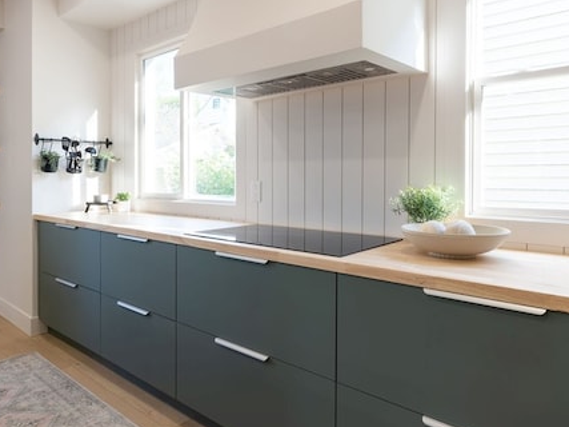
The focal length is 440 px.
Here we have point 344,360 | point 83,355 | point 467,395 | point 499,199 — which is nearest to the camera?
point 467,395

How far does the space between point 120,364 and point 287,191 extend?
1344mm

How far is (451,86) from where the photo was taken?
6.25ft

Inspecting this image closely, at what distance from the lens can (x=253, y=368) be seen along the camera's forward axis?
5.73 ft

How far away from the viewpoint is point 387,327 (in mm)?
1388

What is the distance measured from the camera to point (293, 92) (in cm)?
234

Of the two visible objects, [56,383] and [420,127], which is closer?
[420,127]

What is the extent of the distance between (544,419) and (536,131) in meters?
1.09

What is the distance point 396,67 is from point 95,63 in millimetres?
2655

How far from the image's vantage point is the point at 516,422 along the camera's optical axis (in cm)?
119

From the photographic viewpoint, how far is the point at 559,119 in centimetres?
174

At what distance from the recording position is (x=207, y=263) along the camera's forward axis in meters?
1.88

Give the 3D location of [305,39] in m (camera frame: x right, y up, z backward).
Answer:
(0.08, 0.67, -1.68)

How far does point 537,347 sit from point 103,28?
365 cm

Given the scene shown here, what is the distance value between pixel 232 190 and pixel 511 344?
1952mm

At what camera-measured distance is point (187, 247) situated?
1968 millimetres

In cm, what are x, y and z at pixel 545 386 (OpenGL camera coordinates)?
(63, -42, -115)

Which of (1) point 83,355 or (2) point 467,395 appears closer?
(2) point 467,395

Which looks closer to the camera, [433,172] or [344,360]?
[344,360]

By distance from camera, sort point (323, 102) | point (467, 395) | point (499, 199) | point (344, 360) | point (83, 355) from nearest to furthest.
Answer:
point (467, 395) → point (344, 360) → point (499, 199) → point (323, 102) → point (83, 355)

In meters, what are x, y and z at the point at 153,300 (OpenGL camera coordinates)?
(-0.66, -0.44, -2.16)

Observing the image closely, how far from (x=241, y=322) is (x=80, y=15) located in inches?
107

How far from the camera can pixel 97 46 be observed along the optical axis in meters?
3.44
